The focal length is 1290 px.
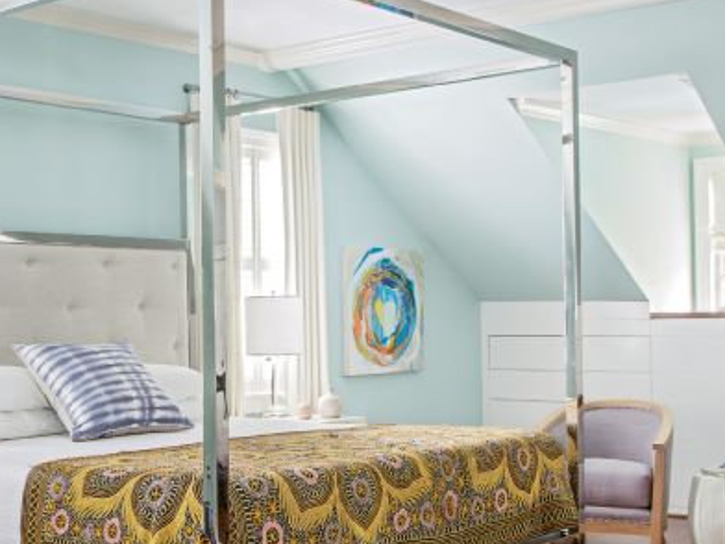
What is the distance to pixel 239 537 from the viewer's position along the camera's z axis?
338cm

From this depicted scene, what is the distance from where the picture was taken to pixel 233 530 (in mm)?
3377

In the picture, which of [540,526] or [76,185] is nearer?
[540,526]

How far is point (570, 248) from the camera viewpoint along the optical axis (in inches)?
192

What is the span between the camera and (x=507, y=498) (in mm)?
4507

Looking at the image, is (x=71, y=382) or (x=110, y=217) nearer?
(x=71, y=382)

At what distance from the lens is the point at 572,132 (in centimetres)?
489

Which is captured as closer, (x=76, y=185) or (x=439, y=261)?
(x=76, y=185)

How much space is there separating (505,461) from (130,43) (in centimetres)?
305

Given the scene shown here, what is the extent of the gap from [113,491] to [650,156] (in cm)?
583

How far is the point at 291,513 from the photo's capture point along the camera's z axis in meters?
3.55

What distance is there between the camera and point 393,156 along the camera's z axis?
25.4 ft

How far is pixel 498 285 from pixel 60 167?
348 centimetres

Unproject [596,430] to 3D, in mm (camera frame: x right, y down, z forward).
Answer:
(1231, 836, 6867)

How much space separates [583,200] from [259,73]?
209 centimetres

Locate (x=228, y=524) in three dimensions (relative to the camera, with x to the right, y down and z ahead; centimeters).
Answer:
(-35, 66, 333)

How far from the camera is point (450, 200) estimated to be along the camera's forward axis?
311 inches

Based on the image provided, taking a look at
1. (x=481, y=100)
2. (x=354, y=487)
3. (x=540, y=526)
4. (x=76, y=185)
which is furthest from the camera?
(x=481, y=100)

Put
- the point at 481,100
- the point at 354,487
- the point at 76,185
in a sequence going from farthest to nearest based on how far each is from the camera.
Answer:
the point at 481,100, the point at 76,185, the point at 354,487

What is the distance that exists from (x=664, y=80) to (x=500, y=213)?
141cm

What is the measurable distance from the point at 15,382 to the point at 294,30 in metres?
2.57

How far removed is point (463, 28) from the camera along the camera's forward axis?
4.40m

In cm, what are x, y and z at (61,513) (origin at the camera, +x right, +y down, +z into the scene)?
(-88, 70, 370)
